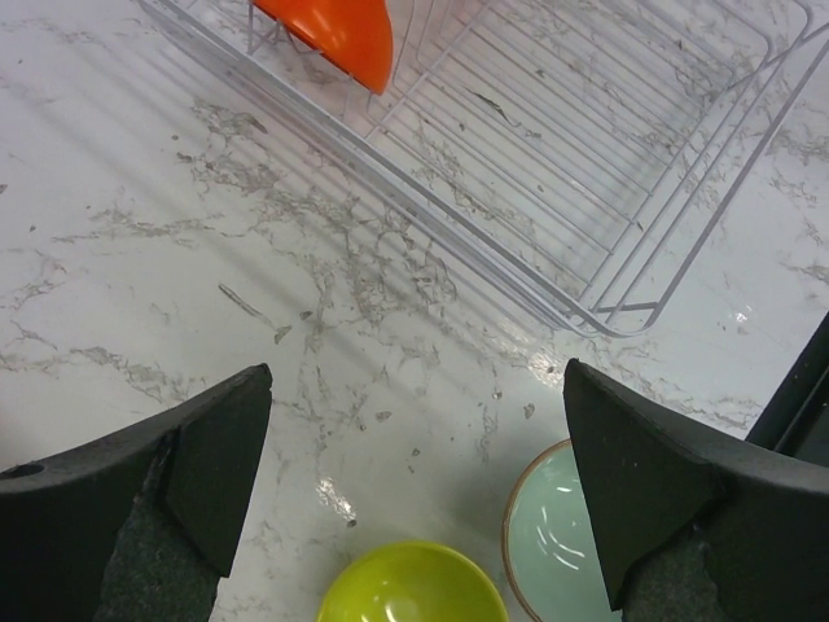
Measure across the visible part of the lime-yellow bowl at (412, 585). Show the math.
True span ≈ 8.8 cm
Edge pixels: (334, 580), (491, 580)
Span in pixels = 491 − 334 = 157 px
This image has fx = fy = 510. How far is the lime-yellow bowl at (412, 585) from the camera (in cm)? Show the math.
Depth = focal length × true span / span in pixels = 510 × 8.8 / 157 = 28.6 cm
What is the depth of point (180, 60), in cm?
39.1
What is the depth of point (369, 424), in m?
0.352
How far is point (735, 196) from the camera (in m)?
0.410
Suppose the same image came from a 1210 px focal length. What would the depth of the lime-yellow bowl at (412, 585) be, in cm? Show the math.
Depth = focal length × true span / span in pixels = 1210 × 8.8 / 157 = 67.8 cm
